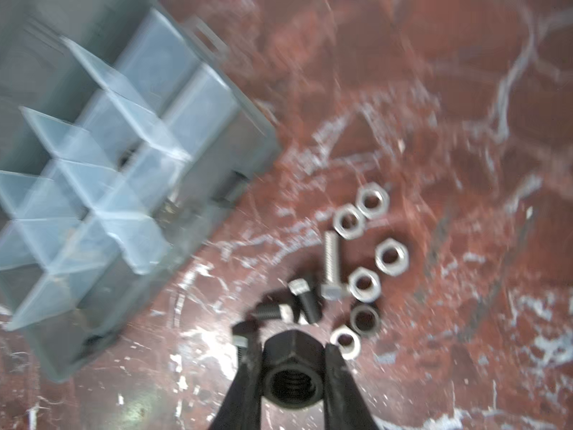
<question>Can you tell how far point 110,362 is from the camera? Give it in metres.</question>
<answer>0.272 m</answer>
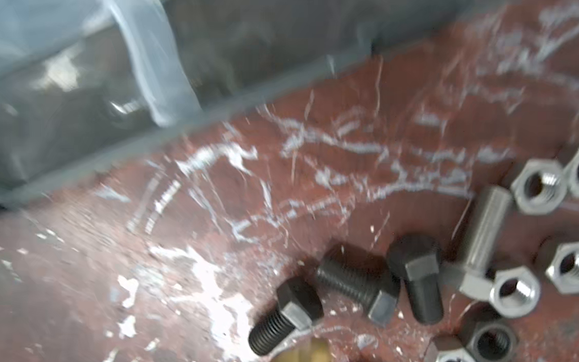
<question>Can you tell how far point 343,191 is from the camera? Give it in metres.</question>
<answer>0.182 m</answer>
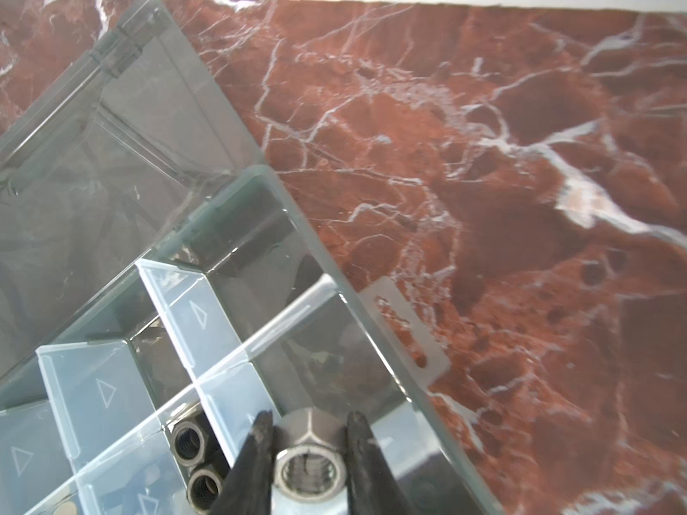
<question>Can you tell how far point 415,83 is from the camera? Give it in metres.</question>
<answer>0.187 m</answer>
